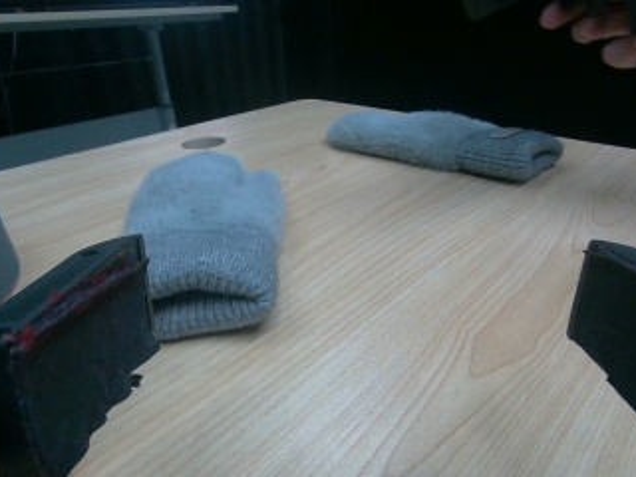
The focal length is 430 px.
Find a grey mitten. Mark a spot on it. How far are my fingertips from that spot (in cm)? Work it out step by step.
Where the fingertips would meet: pixel (356, 267), depth ≈ 11.4 cm
Grey mitten: pixel (444, 142), depth ≈ 38.1 cm
Ahead = object depth - fingertip depth = 38.1 - 11.4 = 26.7 cm
Right of the fingertips ≈ 10.0 cm
Down from the fingertips ≈ -9.3 cm
Straight-line distance = √(ahead² + right² + down²) = √(26.7² + 10.0² + (-9.3)²) = 30.0 cm
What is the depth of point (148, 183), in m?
0.285
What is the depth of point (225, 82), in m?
1.833
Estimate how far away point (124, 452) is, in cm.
14.9
